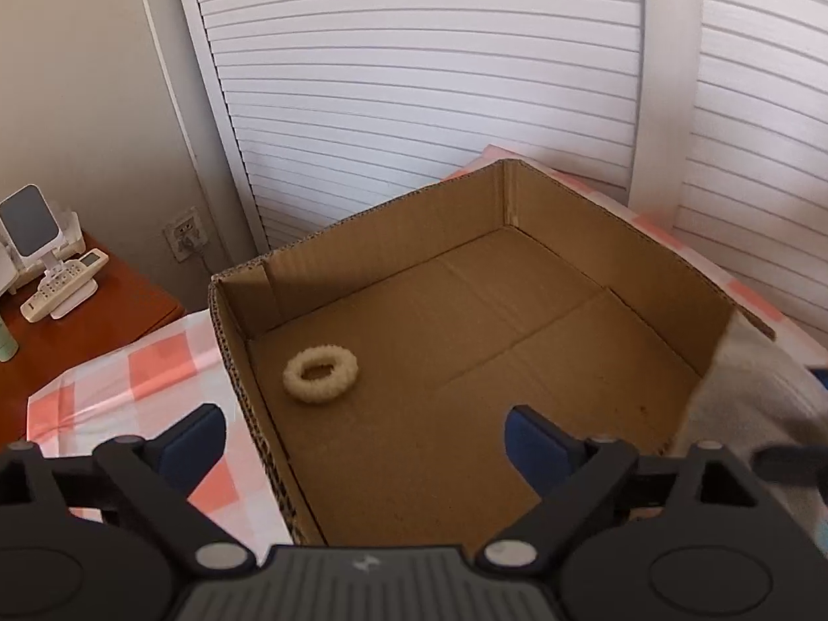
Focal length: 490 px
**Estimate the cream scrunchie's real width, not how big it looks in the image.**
46 millimeters

